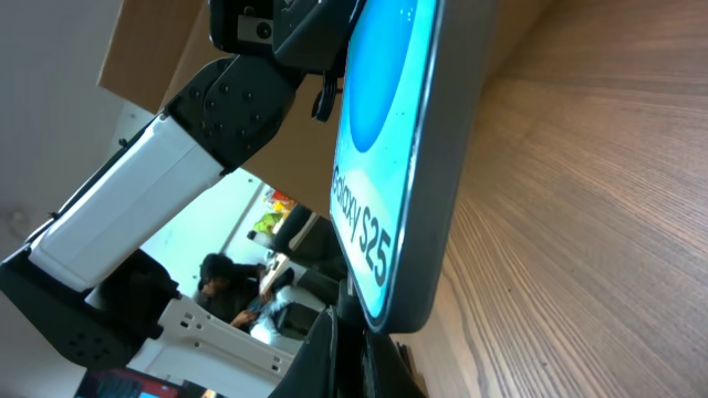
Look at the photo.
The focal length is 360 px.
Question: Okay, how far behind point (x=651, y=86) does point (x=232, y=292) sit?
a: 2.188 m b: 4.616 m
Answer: a: 2.188 m

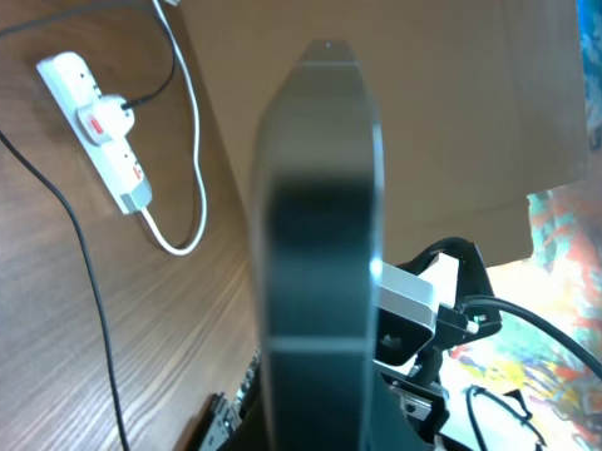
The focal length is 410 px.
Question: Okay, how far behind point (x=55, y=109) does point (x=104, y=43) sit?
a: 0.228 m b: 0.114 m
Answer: b: 0.114 m

